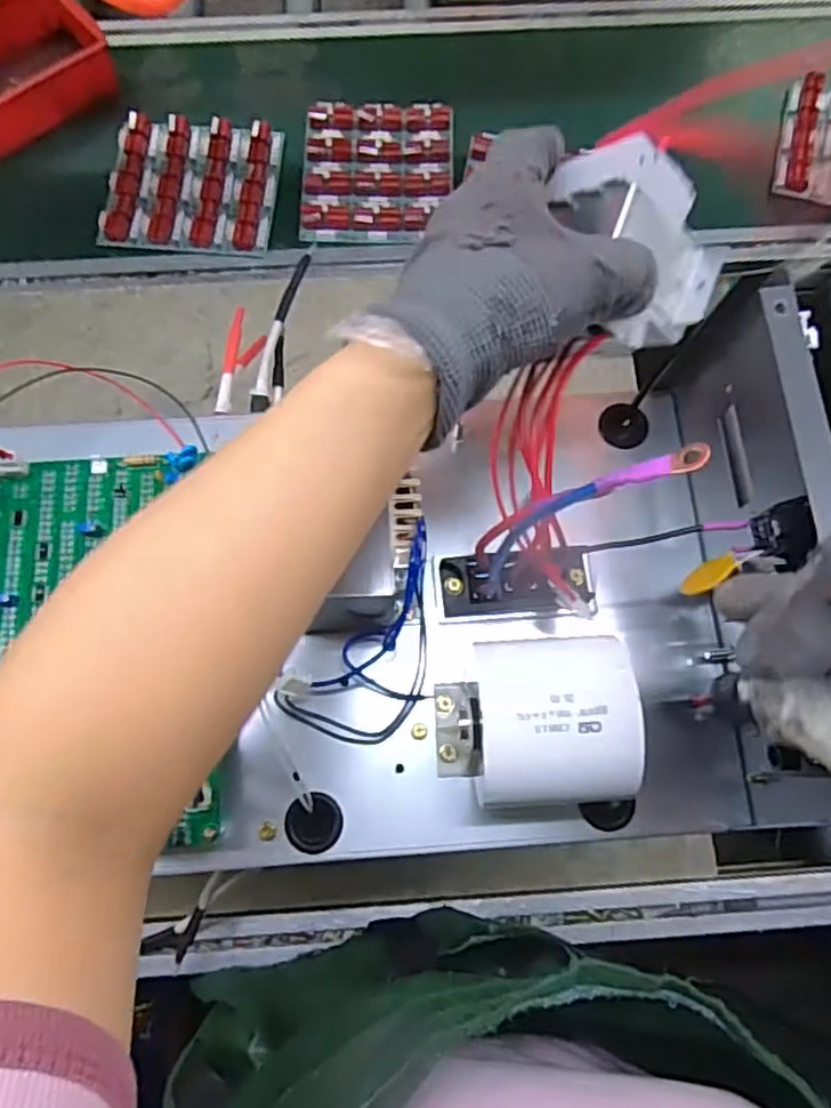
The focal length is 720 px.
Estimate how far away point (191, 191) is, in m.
0.776
